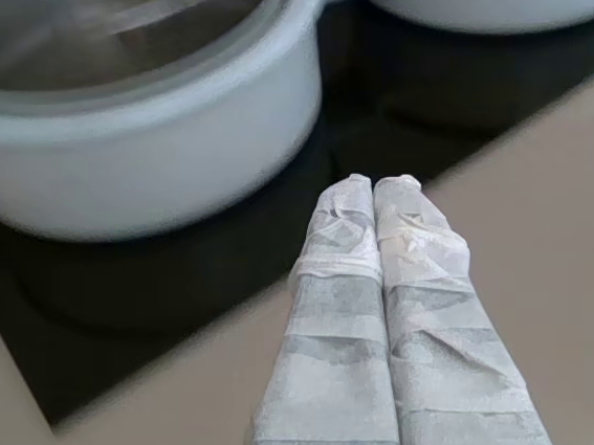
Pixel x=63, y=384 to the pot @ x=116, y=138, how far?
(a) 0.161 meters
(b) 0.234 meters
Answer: (a) 0.161 meters
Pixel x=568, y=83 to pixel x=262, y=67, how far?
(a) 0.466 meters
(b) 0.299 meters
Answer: (b) 0.299 meters
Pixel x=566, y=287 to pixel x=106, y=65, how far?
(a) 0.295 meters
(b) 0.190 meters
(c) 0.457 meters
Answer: (c) 0.457 meters
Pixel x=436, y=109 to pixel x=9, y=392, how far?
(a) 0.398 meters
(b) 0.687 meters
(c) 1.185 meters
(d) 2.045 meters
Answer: (a) 0.398 meters
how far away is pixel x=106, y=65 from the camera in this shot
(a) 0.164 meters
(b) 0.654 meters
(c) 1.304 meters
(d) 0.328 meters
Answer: (b) 0.654 meters
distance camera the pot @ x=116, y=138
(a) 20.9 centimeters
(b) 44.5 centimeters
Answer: (b) 44.5 centimeters
